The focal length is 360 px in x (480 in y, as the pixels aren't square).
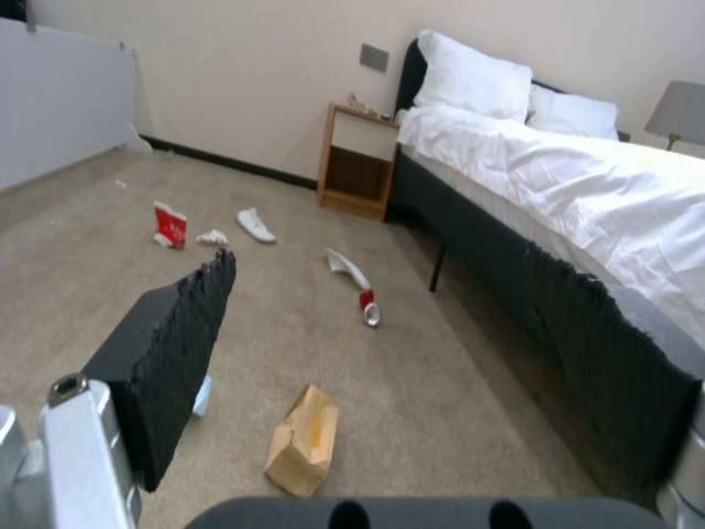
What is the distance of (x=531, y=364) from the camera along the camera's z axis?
1201 mm

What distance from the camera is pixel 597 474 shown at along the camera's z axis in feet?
2.787

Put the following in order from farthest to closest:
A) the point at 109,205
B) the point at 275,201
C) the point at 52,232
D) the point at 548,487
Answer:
the point at 275,201 > the point at 109,205 > the point at 52,232 > the point at 548,487

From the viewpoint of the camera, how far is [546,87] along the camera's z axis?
94.45 inches

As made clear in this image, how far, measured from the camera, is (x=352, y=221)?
6.517 feet

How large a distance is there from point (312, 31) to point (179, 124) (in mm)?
893

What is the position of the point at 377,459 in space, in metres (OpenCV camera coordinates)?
(0.047, 0.293, 0.717)

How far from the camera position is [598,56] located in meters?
2.404

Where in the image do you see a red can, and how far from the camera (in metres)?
(369, 307), 1.117 metres

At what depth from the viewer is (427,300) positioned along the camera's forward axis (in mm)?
1404

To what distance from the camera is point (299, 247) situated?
4.927 ft

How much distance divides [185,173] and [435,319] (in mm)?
1432

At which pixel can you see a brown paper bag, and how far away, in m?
(305, 442), 0.613 m

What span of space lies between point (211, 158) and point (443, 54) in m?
1.478

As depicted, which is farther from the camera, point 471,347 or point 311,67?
point 311,67

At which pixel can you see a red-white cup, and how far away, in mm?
[168, 221], 1193 mm

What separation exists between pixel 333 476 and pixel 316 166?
1.837 metres

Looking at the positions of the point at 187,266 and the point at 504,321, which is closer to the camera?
the point at 187,266

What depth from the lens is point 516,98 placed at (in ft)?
6.919

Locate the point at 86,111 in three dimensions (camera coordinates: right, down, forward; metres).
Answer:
(-1.186, -0.510, 1.570)
